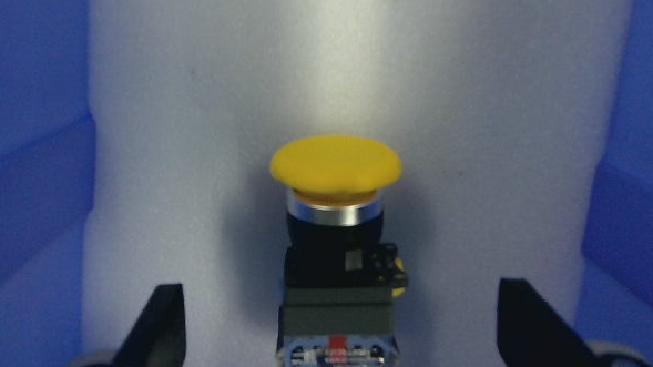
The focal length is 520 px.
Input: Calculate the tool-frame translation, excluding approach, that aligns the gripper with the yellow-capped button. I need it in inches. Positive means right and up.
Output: (-0.1, 1.5)
